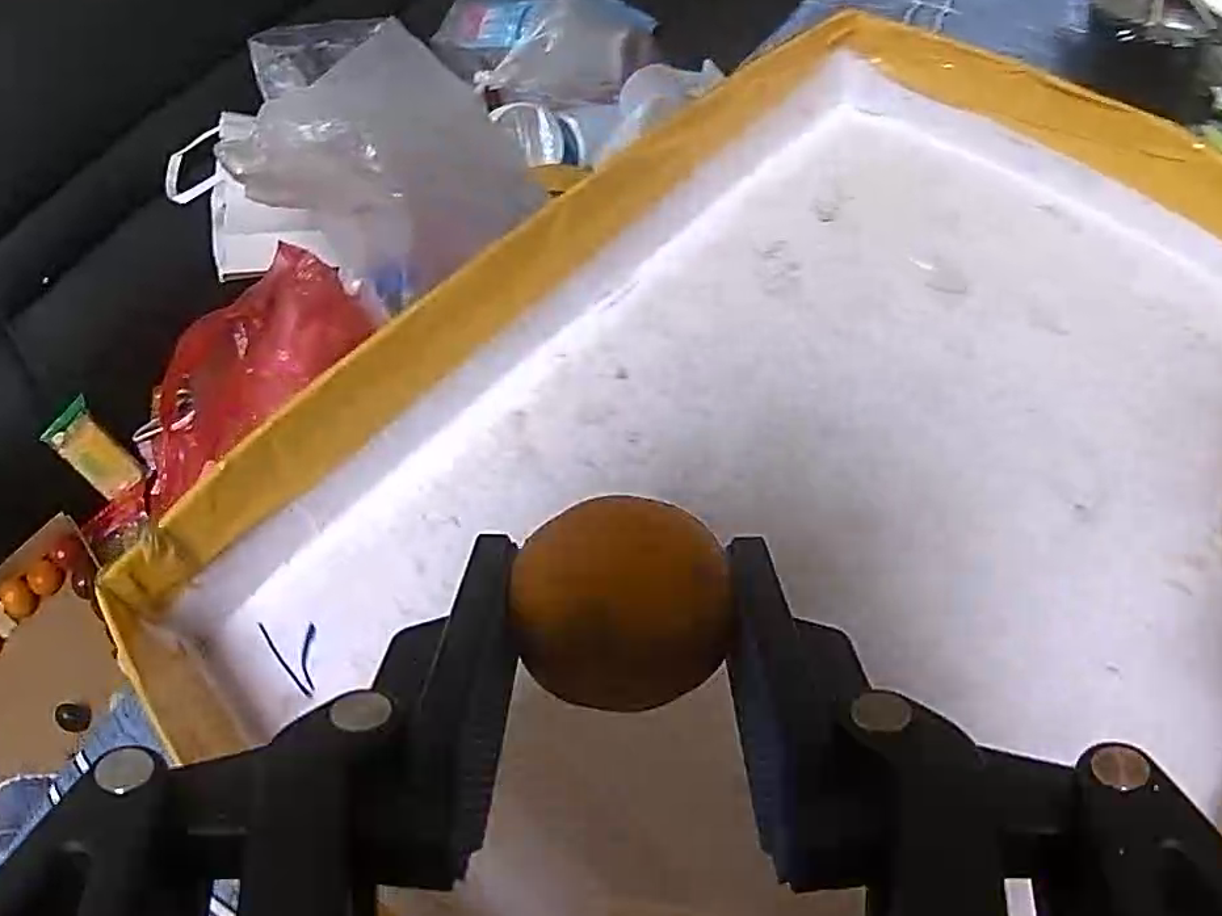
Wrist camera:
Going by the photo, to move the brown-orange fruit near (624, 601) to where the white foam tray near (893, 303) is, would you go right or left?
right
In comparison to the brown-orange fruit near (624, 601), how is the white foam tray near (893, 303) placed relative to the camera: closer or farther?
farther
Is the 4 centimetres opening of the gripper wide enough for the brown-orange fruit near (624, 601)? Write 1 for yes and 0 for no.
1
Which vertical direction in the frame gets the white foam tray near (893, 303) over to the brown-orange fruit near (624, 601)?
down
